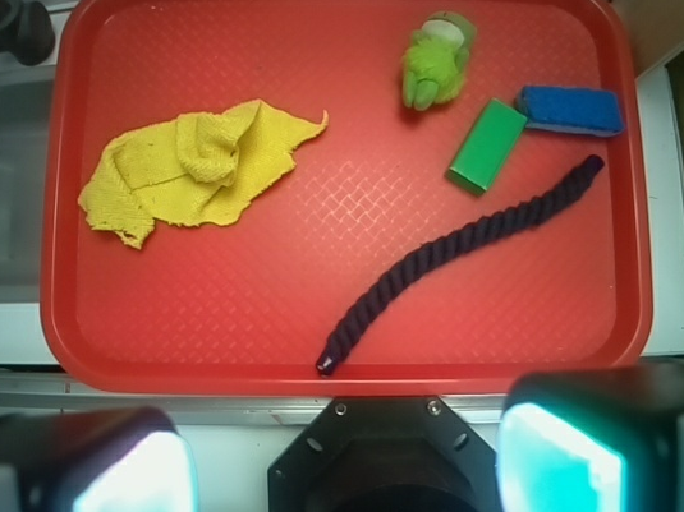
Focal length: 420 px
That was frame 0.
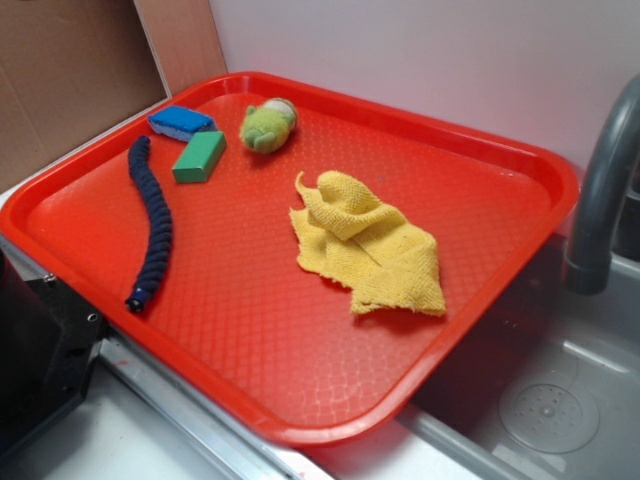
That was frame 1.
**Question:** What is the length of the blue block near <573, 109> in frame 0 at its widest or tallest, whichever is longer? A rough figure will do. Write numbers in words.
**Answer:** Seven centimetres.

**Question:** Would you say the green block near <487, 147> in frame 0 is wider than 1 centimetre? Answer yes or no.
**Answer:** Yes.

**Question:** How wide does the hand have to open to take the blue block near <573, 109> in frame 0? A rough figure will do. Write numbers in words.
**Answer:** Three centimetres.

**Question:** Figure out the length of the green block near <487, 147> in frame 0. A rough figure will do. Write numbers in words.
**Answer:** Six centimetres.

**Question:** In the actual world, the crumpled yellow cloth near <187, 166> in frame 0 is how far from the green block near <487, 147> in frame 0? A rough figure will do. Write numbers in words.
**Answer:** Nineteen centimetres.

